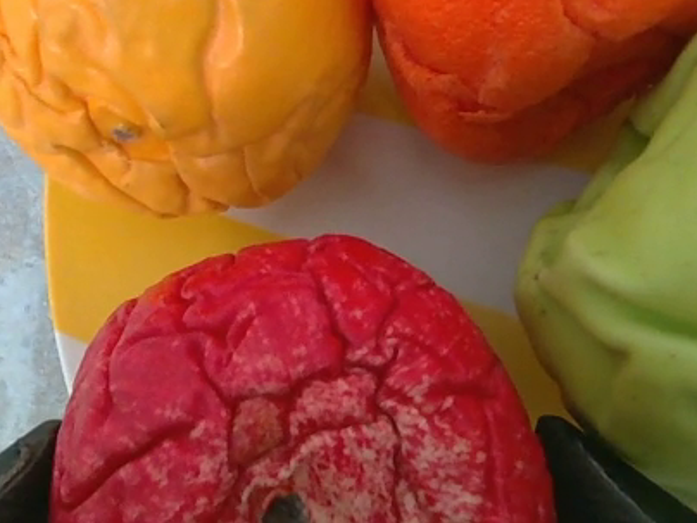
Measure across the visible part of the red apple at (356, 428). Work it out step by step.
Physical span ≈ 5.5 cm
Endpoints: (61, 428), (532, 428)
Span in the image = 532 - 61 = 471 px
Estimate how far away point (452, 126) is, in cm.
10.0
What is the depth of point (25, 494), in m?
0.077
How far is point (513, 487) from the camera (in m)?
0.071
